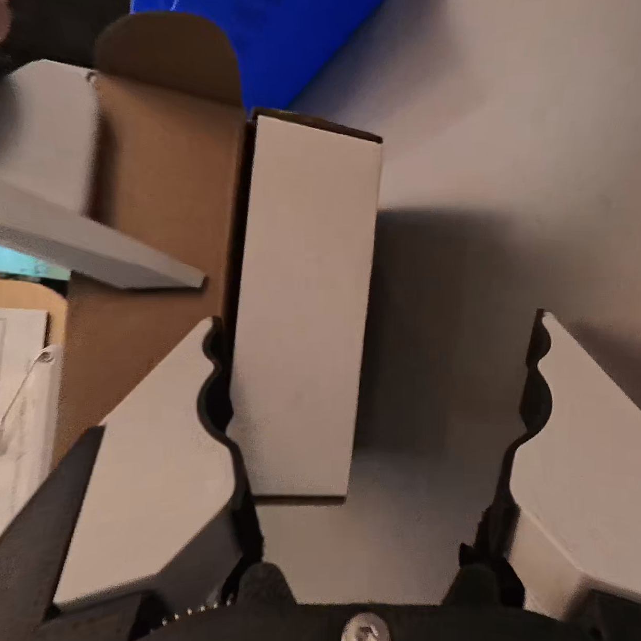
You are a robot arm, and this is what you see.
viewer distance to the surface at (462, 285): 18.8 centimetres
the surface at (623, 107) distance from lens: 13.7 centimetres
sensor-to-surface at (476, 525) distance: 16.3 centimetres
the surface at (116, 224) → the surface at (153, 491) length: 11.2 centimetres
the surface at (345, 259) distance from lens: 16.1 centimetres
depth reading for the surface at (153, 491): 7.6 centimetres
